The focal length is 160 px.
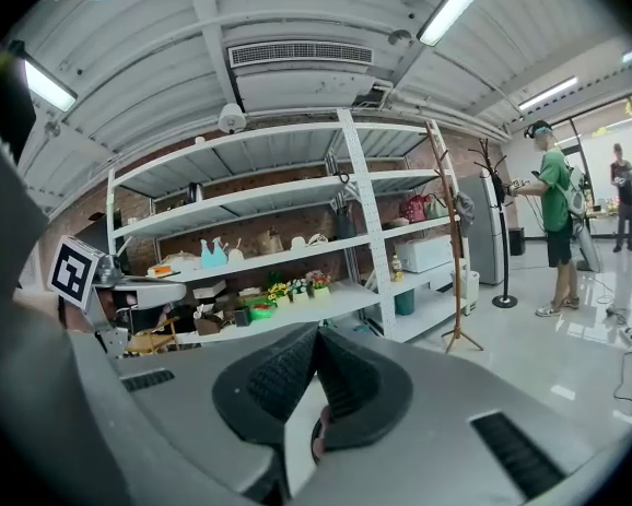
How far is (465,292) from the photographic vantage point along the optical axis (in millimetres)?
1289

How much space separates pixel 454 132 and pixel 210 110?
379.2 cm

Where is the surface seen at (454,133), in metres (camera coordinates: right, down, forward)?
(2.441, -2.092, 1.975)

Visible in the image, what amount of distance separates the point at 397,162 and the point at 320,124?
126.6cm

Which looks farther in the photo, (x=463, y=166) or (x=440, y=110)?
(x=463, y=166)

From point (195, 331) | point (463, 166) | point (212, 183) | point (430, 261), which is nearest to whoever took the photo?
point (195, 331)

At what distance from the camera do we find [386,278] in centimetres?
108.5

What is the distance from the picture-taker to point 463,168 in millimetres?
2002

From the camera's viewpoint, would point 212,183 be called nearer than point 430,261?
No

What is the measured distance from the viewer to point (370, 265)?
1.764 metres

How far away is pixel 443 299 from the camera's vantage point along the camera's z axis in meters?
1.450

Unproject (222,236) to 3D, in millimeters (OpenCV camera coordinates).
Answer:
(-927, -157, 1518)

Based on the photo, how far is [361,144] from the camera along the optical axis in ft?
4.369

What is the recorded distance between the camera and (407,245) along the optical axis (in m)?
1.288

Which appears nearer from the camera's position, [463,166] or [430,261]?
[430,261]

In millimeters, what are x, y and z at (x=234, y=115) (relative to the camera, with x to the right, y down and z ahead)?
(-595, -981, 904)

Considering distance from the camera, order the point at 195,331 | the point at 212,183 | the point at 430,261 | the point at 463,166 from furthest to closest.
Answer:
the point at 463,166, the point at 212,183, the point at 430,261, the point at 195,331

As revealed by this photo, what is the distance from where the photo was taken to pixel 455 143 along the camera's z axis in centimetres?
197.2

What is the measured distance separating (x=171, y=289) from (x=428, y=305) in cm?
191.1

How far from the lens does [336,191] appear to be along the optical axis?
1262mm

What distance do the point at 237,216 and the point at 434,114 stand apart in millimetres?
2897

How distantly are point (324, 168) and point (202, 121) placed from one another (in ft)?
4.702

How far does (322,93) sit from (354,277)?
6.389ft
